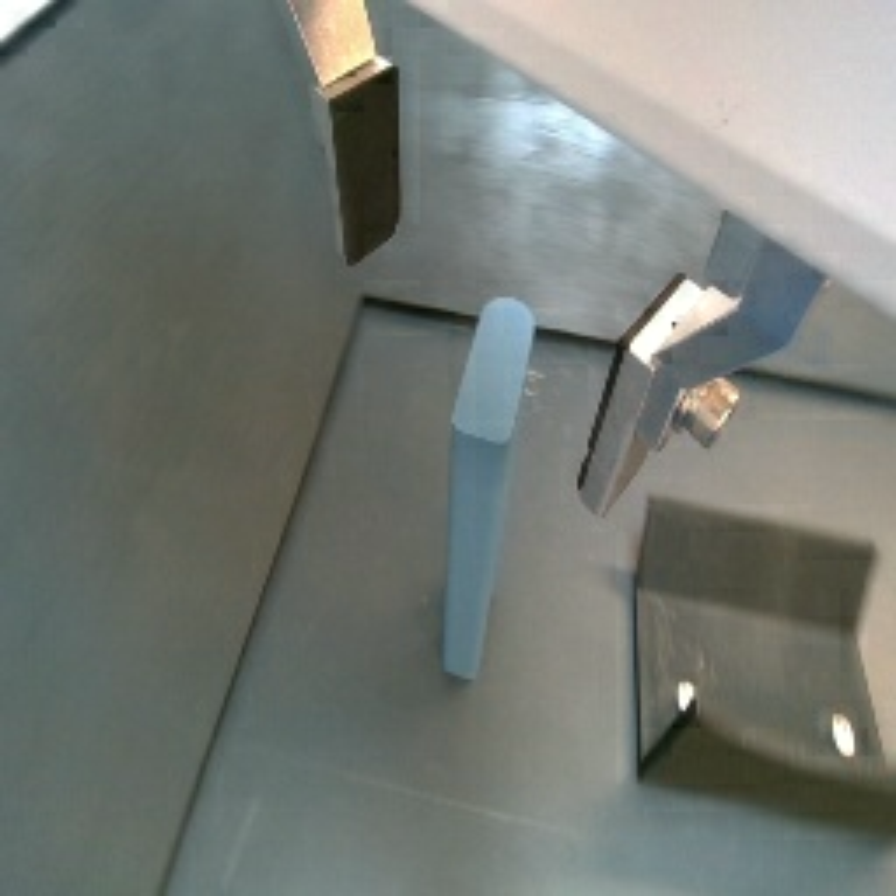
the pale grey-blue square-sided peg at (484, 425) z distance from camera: 18cm
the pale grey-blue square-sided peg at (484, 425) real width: 2cm
